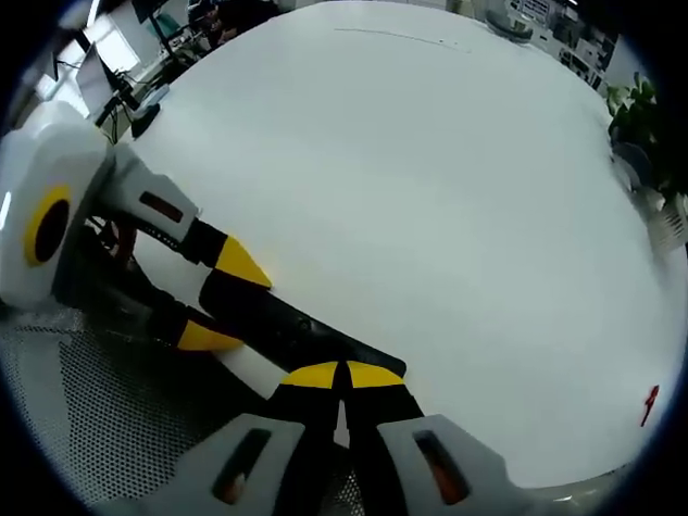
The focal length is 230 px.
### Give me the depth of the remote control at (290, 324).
Estimated at 5.4 inches.

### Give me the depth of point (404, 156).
Estimated at 6.9 inches.

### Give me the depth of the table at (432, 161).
Estimated at 6.8 inches.

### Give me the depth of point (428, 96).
Estimated at 8.0 inches.

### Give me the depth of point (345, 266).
Estimated at 6.1 inches.

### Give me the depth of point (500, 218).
Estimated at 5.9 inches.

